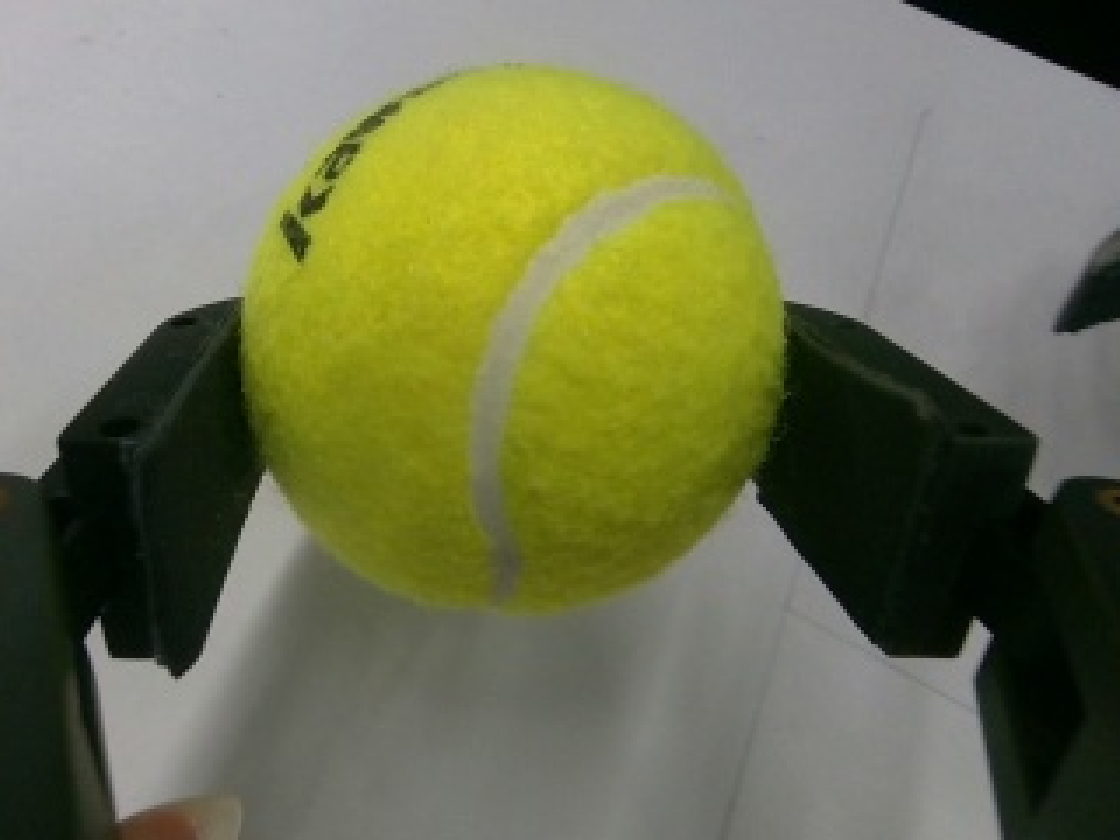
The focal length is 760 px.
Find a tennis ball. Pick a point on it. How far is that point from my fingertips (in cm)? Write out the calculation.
Where the fingertips would meet: at (488, 387), depth ≈ 10.8 cm
Tennis ball: at (512, 309), depth ≈ 7.5 cm
Forward = object depth - fingertip depth = 7.5 - 10.8 = -3.3 cm
Right of the fingertips ≈ 0.1 cm
Down from the fingertips ≈ -0.6 cm
Straight-line distance = sqrt(forward^2 + right^2 + down^2) = sqrt((-3.3)^2 + 0.1^2 + (-0.6)^2) = 3.4 cm
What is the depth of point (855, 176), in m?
0.225
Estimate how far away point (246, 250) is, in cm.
17.2
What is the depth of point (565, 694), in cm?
13.5
